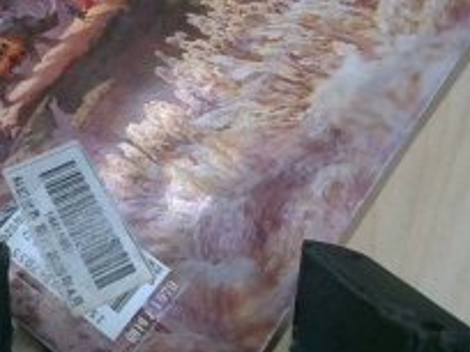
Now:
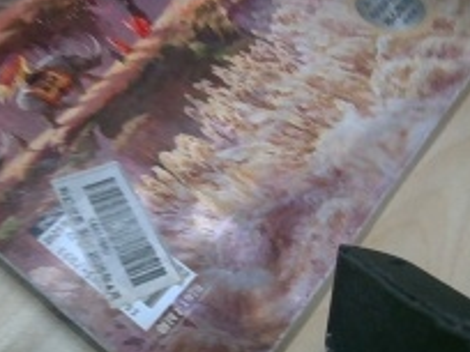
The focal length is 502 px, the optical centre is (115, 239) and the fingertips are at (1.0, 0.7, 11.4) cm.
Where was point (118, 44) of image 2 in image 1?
out of view
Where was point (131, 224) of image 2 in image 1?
[95, 214]
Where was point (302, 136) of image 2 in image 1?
[295, 91]
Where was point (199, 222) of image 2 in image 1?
[173, 205]
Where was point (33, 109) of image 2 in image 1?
out of view
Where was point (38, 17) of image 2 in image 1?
out of view
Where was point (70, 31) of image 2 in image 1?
out of view
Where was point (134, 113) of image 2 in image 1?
[97, 80]
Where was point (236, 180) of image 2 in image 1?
[216, 151]
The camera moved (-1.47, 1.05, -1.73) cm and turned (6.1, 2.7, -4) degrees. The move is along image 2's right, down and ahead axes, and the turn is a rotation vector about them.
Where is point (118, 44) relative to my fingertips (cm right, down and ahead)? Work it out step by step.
In image 1: out of view, so can't triangulate
Depth by eye ~ 16.6 cm
Right of the camera = (x - centre x) * depth / focal length = (118 - 115) * 16.6 / 502 = 0.1 cm
Down from the camera = (y - centre y) * depth / focal length = (44 - 239) * 16.6 / 502 = -6.4 cm
From the fingertips = (right, down, depth) - fingertips = (0.1, -6.4, 16.6) - (1.0, 0.7, 11.4) = (-0.9, -7.1, 5.2) cm
Between the fingers? no
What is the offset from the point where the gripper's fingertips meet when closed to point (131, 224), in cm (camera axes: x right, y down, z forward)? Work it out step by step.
In image 1: (95, 214)
Lens distortion: small
Corrected for the turn = (95, 214) rotated by (-6.1, -2.7, 4) degrees = (71, 265)
Parallax in x = 71 - 131 = -60 px
Pixels from centre = 71 - 115 = -44 px
Depth = (focal length * move right - pixels from centre * move ahead) / parallax = (502 * (-1.47) - (-44) * (-1.73)) / (-60) = (-737.94 - 76.12) / (-60) = -814.06 / (-60) = 13.6 cm
Right of the camera = (x - centre x) * depth / focal length = (131 - 115) * 13.6 / 502 = 0.4 cm
Down from the camera = (y - centre y) * depth / focal length = (224 - 239) * 13.6 / 502 = -0.4 cm
From the fingertips = (right, down, depth) - fingertips = (0.4, -0.4, 13.6) - (1.0, 0.7, 11.4) = (-0.6, -1.1, 2.2) cm
Between the fingers? no
